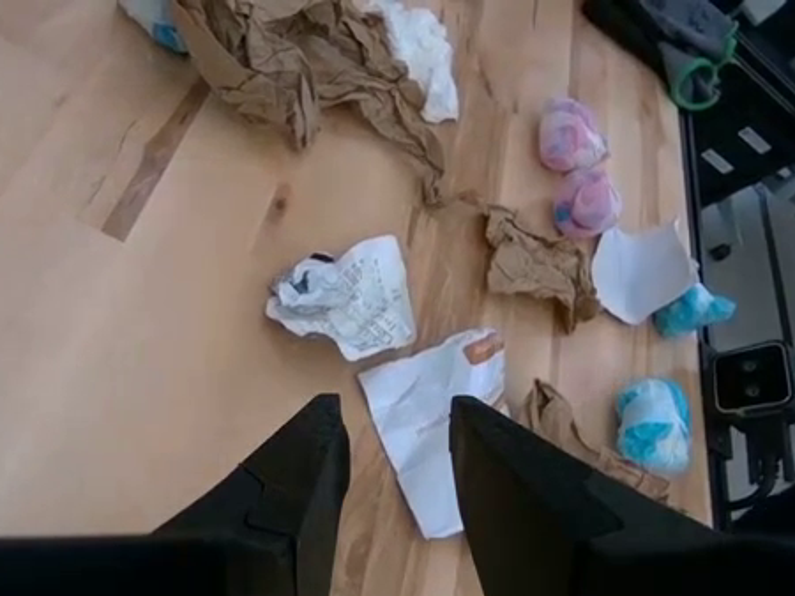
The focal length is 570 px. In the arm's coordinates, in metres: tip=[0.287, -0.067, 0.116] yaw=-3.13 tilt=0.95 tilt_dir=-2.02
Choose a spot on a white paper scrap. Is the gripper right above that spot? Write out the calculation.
White paper scrap: at (340, 299)
Going straight down, the gripper lands at: (201, 510)
Error right in the picture ≈ 0.043 m
Error up in the picture ≈ 0.087 m
Picture right, in the arm's axes = (cos(yaw), sin(yaw)) = (cos(-3.13), sin(-3.13)) = (-1.000, -0.012)
Picture up, in the arm's axes = (-sin(yaw), cos(yaw)) = (0.012, -1.000)
Move = error right × picture right + error up × picture up = 0.043 × (-1.000, -0.012) + 0.087 × (0.012, -1.000) = (-0.042, -0.088) m
Goal = tip + move = (0.287, -0.067) + (-0.042, -0.088) = (0.245, -0.155) m
Length of the move = √((-0.042)² + (-0.088)²) = 0.098 m
Lined up (within 0.02 m)? 0.098 ≥ 0.02, so no
